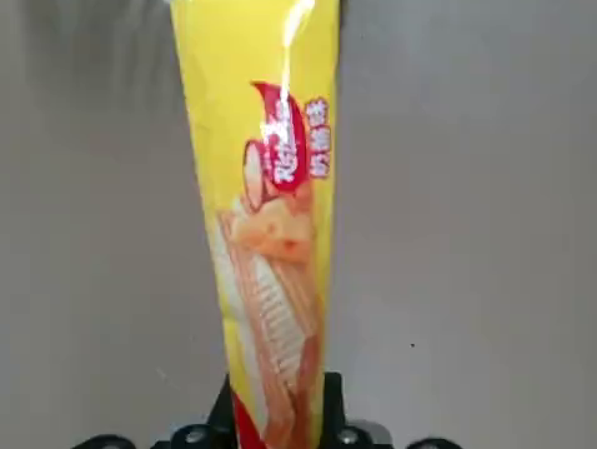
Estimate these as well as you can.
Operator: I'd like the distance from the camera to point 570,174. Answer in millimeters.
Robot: 375 millimeters
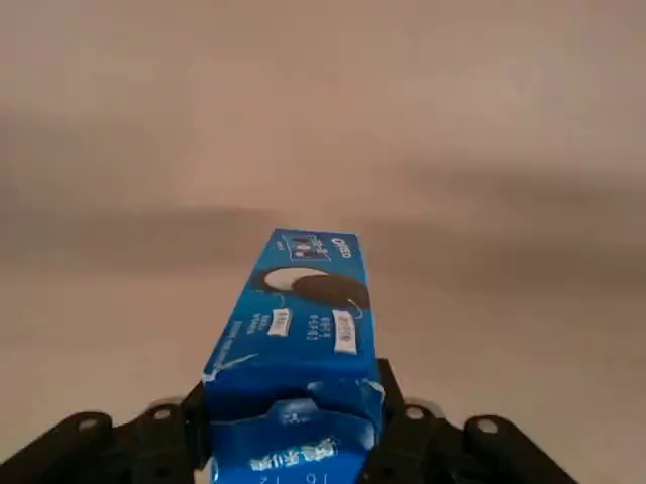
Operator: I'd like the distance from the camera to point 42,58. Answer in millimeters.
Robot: 343 millimeters
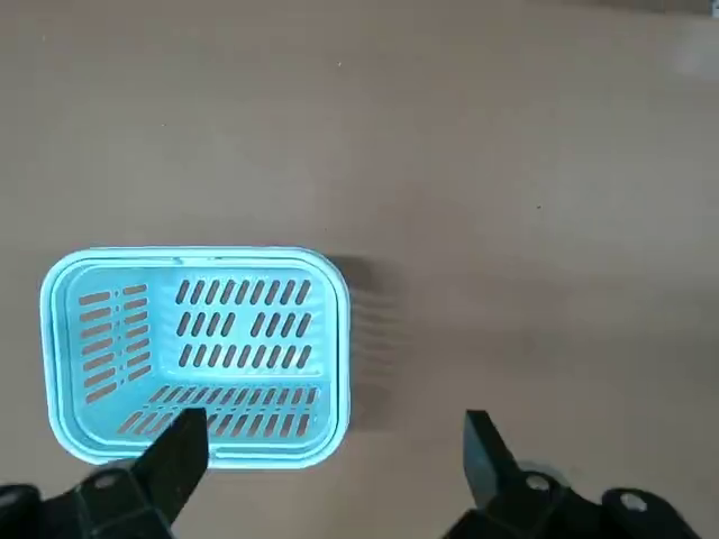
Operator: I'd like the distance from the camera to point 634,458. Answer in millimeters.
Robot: 640 millimeters
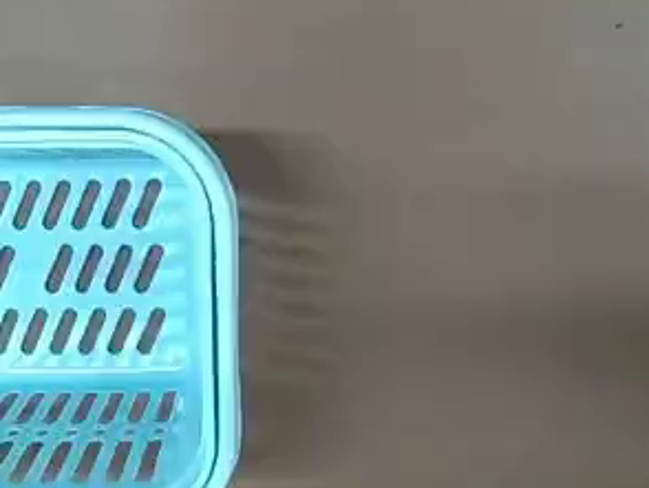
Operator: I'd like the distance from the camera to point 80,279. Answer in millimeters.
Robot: 614 millimeters
